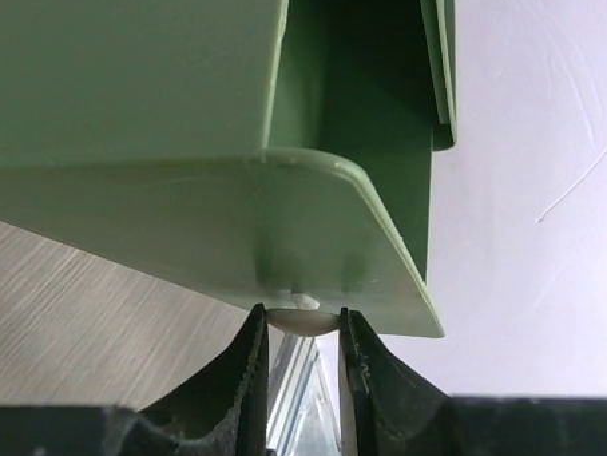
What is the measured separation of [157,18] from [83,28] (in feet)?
0.039

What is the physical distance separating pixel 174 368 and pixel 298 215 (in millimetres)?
355

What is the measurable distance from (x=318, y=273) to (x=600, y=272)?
593 millimetres

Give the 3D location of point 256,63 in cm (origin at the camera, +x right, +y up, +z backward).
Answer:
(-0.6, 2.2, -7.2)

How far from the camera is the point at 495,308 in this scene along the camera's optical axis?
2.188ft

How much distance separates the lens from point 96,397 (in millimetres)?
322

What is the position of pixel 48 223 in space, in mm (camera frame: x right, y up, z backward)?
(-49, 1, -103)

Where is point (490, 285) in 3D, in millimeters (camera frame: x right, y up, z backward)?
(235, -73, -651)

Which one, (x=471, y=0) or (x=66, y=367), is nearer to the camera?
(x=66, y=367)

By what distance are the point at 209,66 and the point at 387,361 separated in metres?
0.062

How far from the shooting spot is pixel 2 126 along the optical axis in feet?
0.261

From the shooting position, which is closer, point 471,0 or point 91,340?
point 91,340

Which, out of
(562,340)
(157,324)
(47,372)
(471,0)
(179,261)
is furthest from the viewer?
(562,340)

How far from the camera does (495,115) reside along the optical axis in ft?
1.790

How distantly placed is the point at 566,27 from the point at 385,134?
14.05 inches

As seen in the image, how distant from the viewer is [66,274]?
0.306 m

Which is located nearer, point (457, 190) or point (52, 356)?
point (52, 356)

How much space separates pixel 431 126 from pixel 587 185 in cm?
40.8

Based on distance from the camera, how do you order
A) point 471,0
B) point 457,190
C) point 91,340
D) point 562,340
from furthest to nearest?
point 562,340
point 457,190
point 471,0
point 91,340

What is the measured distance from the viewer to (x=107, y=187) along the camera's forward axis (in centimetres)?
8.3

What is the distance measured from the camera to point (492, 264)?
2.082 feet

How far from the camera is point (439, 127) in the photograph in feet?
0.763

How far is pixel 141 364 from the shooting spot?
367 millimetres
